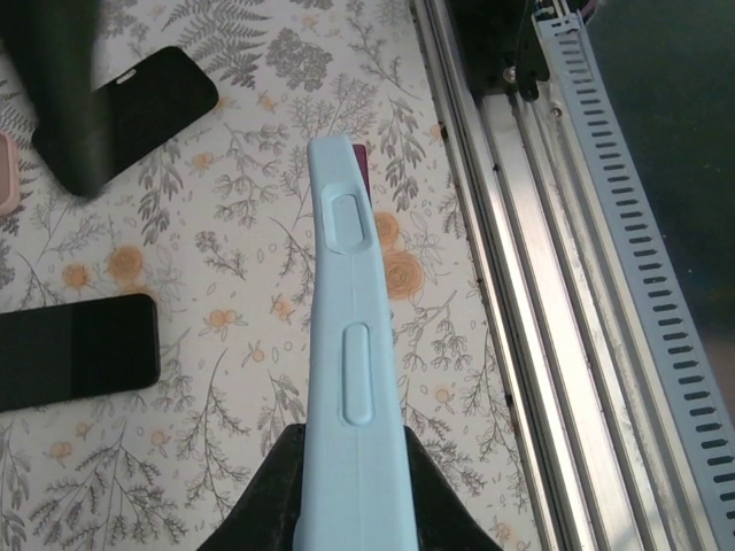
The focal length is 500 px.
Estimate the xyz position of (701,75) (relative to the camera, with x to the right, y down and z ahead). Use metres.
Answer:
(0.298, -0.179, 0.457)

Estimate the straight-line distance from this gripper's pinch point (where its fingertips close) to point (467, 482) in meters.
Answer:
0.280

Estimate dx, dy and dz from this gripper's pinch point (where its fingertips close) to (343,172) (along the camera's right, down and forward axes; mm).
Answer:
(-2, -58, 18)

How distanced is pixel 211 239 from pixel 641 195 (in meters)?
0.350

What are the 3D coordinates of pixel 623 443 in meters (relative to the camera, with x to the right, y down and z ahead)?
(0.178, 0.117, 0.355)

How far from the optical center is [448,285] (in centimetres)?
38.8

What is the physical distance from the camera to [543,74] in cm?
44.3

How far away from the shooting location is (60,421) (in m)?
0.338

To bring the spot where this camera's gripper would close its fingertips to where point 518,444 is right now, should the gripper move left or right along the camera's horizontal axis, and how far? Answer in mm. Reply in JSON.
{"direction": "right", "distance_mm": 109}

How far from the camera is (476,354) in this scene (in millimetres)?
372

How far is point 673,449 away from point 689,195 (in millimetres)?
203

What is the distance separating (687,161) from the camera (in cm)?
42.8

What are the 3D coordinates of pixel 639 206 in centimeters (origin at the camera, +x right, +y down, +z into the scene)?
(21.9, -5.6, 41.3)

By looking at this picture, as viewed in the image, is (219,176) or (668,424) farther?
(219,176)

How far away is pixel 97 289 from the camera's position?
0.370 m

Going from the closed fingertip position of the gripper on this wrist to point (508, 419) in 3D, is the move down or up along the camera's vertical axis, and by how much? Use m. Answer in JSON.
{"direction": "down", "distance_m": 0.068}

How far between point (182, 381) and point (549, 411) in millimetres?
264

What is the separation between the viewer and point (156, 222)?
15.34 inches

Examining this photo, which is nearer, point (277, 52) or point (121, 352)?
point (121, 352)

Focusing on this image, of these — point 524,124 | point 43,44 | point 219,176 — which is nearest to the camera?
point 43,44

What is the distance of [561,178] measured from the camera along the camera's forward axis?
1.374ft

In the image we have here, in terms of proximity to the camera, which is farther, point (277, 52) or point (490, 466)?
point (277, 52)

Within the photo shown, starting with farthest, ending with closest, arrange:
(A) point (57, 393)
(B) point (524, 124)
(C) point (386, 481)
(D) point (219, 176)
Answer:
(B) point (524, 124), (D) point (219, 176), (A) point (57, 393), (C) point (386, 481)

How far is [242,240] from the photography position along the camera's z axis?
389 millimetres

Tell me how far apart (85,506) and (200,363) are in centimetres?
12.0

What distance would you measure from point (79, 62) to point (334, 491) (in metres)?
0.108

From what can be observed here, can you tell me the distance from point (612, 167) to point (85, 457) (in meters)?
0.464
